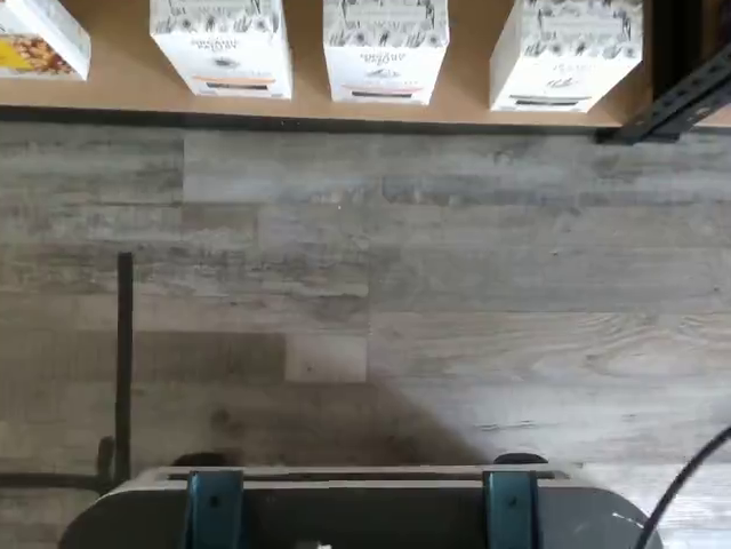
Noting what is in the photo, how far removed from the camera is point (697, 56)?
0.786 meters

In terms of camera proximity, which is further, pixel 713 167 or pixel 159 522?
pixel 713 167

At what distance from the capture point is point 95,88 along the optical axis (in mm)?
857

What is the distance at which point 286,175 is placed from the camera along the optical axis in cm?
91.7

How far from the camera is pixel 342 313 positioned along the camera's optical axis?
2.972 feet

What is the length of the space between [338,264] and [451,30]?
0.326m

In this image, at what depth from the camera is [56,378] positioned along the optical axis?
0.902 m

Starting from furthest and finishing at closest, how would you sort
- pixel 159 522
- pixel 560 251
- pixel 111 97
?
pixel 560 251, pixel 111 97, pixel 159 522

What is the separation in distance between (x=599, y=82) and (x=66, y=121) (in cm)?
66.9

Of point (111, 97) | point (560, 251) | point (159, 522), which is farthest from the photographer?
point (560, 251)

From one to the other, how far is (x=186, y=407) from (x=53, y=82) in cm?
43.7

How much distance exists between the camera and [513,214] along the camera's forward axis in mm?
918

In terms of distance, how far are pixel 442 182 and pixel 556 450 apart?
382 millimetres

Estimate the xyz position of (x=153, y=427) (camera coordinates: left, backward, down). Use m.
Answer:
(0.288, -0.900, 0.182)

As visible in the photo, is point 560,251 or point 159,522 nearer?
point 159,522

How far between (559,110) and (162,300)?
557 mm

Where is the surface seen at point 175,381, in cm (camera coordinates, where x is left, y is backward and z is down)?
(26.1, -90.2, 12.3)

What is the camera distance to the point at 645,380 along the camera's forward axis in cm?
90.9

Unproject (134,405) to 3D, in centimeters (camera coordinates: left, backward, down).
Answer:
(31.4, -90.1, 15.4)

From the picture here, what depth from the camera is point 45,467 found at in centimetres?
89.8

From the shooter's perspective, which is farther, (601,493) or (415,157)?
(415,157)

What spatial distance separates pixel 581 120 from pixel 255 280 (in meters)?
0.461

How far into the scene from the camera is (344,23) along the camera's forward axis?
0.673 m
